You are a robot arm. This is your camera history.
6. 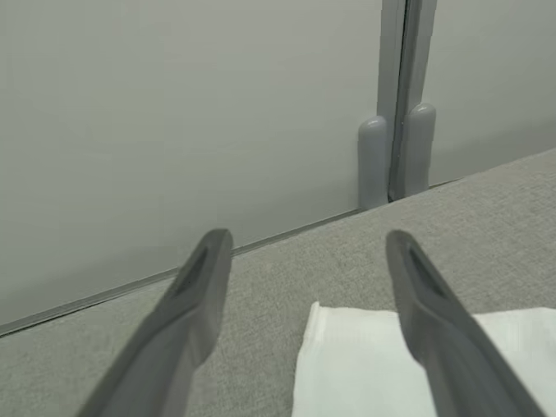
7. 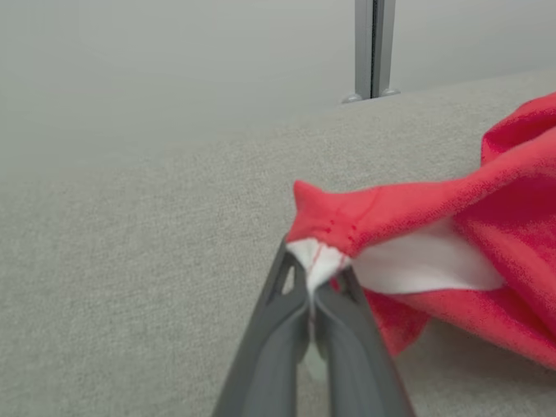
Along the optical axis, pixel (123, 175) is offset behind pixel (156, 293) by 10.9 cm.
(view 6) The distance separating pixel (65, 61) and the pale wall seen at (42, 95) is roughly 4.1 cm.
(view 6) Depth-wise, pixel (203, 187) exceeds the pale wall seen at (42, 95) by 11.3 cm.
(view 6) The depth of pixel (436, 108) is 49.6 cm.
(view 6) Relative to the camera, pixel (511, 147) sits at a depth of 57.5 cm.
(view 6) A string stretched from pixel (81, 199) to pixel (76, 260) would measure 10.5 cm.
